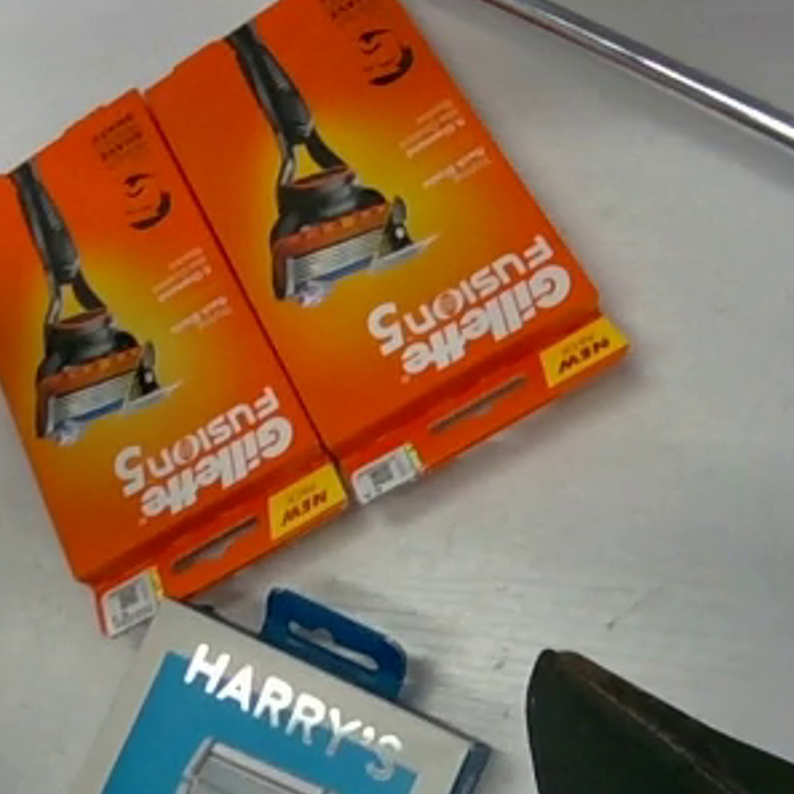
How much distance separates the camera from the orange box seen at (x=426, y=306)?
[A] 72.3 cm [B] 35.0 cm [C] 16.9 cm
[B]
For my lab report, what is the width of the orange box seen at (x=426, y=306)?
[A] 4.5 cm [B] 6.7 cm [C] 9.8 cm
[C]
